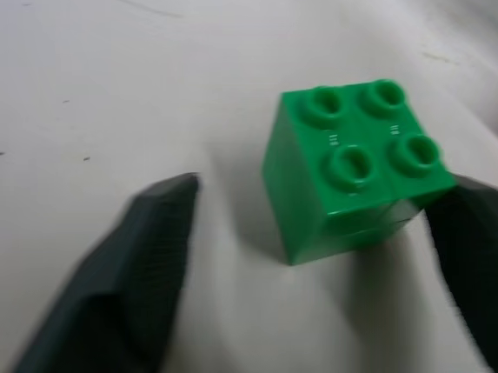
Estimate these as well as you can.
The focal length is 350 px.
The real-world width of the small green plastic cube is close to 5 centimeters.
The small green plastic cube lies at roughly 7 centimeters from the camera.
